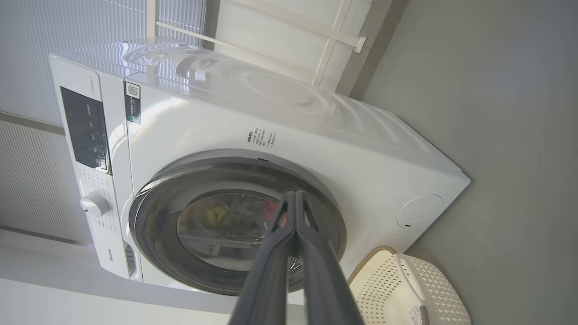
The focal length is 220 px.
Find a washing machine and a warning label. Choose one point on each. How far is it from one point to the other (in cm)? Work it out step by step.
Washing machine: pixel (201, 134), depth ≈ 36.9 cm
Warning label: pixel (262, 136), depth ≈ 37.0 cm
Difference across the image ≈ 10.2 cm
Depth difference = 37.0 − 36.9 = 0.1 cm
Distance = √(difference across the image² + depth difference²) = √(10.2² + 0.1²) = 10.2 cm
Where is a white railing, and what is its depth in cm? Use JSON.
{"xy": [332, 32], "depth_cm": 94.1}
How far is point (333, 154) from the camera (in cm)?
38.6
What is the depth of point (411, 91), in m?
0.710
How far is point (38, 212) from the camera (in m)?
1.448
